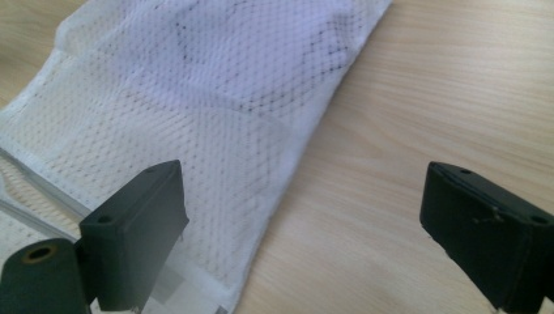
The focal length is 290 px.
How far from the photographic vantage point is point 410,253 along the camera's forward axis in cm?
14.8

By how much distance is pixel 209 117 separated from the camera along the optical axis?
19.2cm

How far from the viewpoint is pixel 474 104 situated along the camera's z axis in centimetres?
18.1

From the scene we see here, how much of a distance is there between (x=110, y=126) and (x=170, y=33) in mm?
86

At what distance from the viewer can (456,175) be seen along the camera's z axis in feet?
0.251

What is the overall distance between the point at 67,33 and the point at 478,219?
34.5cm

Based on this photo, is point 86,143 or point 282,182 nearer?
point 282,182

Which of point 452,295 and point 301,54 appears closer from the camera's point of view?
point 452,295

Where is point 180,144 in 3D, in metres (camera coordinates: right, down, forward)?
(-0.064, -0.008, 0.189)

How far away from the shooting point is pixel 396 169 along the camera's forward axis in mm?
172

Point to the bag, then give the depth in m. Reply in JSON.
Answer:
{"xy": [196, 111], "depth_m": 0.198}

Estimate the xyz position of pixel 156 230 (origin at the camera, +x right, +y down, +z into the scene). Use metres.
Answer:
(-0.032, 0.020, 0.076)

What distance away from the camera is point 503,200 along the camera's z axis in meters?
0.066

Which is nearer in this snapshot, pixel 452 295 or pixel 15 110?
pixel 452 295

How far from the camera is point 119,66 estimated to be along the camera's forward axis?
24.8 cm

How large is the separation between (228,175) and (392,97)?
0.410 feet

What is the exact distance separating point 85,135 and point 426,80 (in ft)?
0.839

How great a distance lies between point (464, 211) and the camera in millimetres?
72
